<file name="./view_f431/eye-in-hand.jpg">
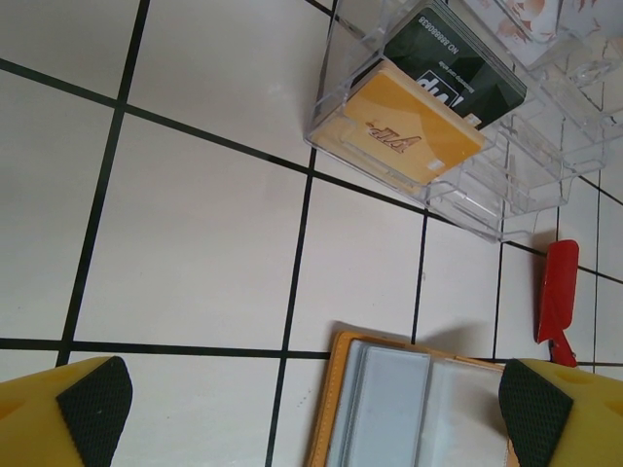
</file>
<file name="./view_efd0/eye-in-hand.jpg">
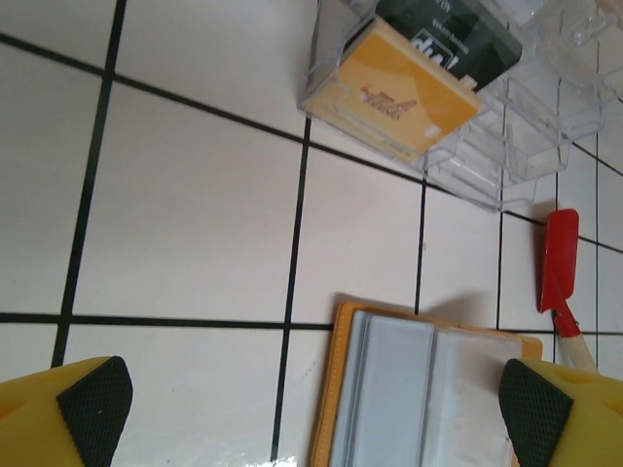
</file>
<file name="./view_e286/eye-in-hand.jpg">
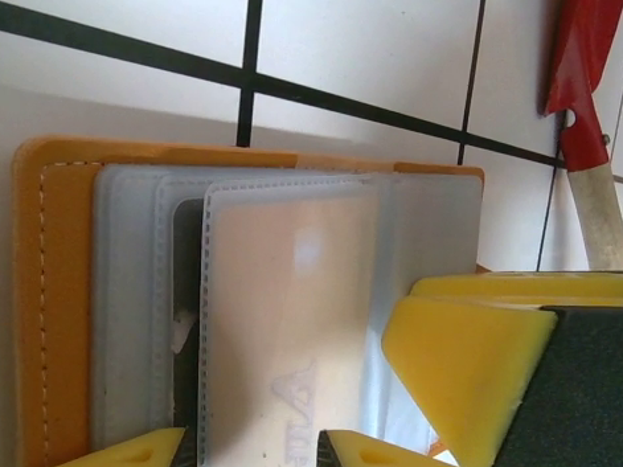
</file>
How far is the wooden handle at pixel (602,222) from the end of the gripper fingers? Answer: approximately 22.1 centimeters
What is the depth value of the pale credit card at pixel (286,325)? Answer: approximately 10.3 centimeters
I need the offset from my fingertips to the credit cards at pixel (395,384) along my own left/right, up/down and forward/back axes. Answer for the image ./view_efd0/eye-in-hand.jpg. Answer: right: 4.8 centimeters / down: 10.6 centimeters / forward: 9.4 centimeters
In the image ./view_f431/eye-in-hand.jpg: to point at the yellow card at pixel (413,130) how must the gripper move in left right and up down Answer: right: 5.4 centimeters / up: 3.1 centimeters
